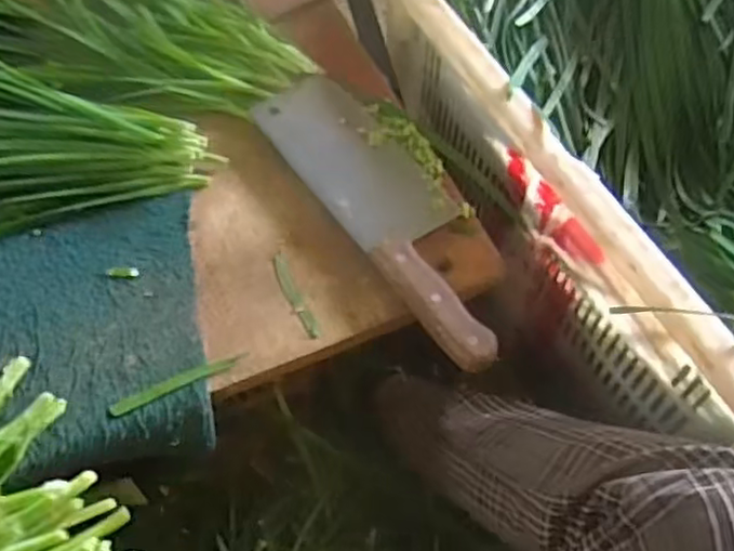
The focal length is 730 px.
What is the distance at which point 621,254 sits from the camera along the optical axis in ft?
1.637

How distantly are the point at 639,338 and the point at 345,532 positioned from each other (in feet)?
1.046

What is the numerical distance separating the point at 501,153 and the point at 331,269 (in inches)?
7.44

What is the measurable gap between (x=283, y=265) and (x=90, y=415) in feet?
0.579

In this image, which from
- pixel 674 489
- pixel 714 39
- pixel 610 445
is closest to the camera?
pixel 674 489

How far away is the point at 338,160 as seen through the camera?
608 millimetres

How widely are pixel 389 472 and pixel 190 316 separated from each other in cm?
28.0

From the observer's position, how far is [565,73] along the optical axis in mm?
693

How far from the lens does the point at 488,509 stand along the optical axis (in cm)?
53.7

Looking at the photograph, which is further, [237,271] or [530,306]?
[530,306]

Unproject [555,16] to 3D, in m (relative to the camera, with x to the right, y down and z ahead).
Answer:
(0.179, -0.245, 0.694)

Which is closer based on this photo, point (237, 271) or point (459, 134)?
point (237, 271)

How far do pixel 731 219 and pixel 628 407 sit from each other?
0.205 metres

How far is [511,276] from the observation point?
0.718 meters

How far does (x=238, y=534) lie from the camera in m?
0.691

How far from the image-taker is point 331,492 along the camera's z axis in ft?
2.255

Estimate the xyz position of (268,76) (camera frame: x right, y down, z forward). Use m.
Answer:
(-0.087, -0.177, 0.649)

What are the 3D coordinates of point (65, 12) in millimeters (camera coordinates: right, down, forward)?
(-282, -246, 685)

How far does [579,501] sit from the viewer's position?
1.494ft

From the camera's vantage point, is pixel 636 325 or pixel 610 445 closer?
pixel 610 445

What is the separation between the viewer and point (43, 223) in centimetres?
58.0

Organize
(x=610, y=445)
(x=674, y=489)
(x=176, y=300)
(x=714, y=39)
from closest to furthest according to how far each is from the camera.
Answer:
(x=674, y=489)
(x=610, y=445)
(x=176, y=300)
(x=714, y=39)

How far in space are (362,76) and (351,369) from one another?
0.974ft
